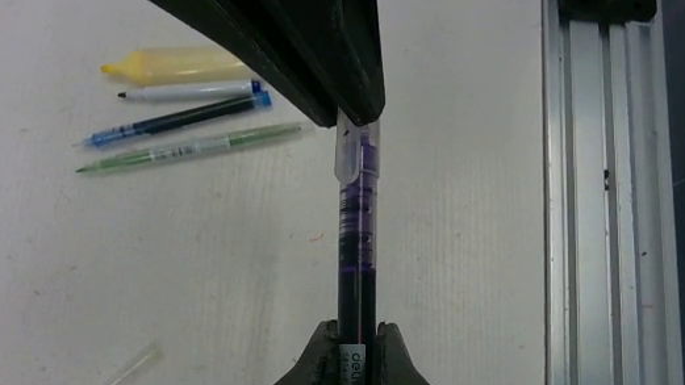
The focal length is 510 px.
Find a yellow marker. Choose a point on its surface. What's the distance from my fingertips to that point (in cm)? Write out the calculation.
Where the fingertips would meet: at (368, 329), depth ≈ 14.8 cm
Yellow marker: at (150, 66), depth ≈ 31.9 cm
Forward = object depth − fingertip depth = 31.9 − 14.8 = 17.1 cm
Right of the fingertips ≈ -14.7 cm
Down from the fingertips ≈ -13.6 cm
Straight-line distance = √(forward² + right² + down²) = √(17.1² + (-14.7)² + (-13.6)²) = 26.3 cm
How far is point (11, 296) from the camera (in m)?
0.30
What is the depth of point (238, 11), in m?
0.09
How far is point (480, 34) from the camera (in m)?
0.36
